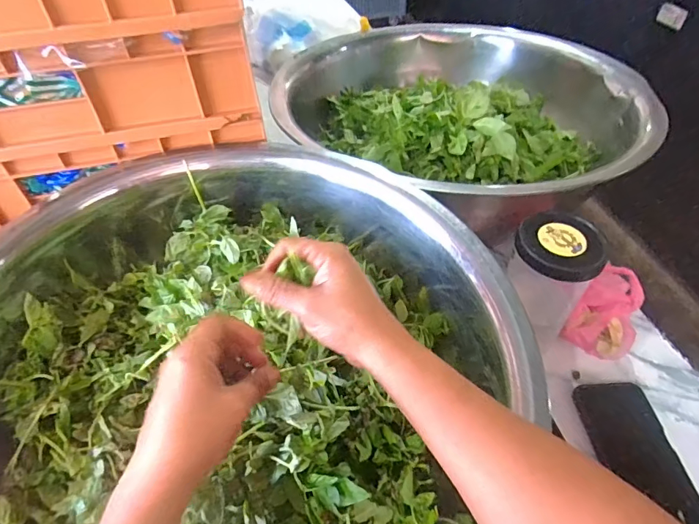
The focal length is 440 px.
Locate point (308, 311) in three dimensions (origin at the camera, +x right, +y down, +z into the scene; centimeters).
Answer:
(-2.9, 3.5, 31.2)

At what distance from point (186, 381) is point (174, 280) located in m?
0.21

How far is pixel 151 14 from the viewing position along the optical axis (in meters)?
0.44

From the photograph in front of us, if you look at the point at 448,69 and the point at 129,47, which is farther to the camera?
the point at 448,69

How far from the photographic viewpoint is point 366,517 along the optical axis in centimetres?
39.3

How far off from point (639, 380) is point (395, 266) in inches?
13.39

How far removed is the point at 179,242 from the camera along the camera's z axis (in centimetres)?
54.0

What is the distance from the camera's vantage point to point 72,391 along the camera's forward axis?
43.2 centimetres

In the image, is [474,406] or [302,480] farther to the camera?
[302,480]

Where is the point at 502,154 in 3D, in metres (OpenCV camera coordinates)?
(0.221, -0.155, 0.642)

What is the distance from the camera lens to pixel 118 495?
0.867 ft

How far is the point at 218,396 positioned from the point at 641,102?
0.76m

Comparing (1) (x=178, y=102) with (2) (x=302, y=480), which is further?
(1) (x=178, y=102)

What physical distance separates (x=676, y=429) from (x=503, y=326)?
268 mm

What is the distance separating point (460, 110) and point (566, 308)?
0.32 m

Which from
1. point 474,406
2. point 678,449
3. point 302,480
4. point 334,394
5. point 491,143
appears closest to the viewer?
point 474,406

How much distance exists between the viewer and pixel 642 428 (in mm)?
497

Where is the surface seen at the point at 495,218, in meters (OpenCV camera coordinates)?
(0.227, -0.068, 0.691)

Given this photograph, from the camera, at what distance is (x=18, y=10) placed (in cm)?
41.8

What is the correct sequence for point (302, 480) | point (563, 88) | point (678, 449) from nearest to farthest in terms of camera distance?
1. point (302, 480)
2. point (678, 449)
3. point (563, 88)

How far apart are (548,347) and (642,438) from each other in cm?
13.4

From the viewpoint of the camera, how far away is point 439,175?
0.65 meters

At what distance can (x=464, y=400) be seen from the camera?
29.6cm
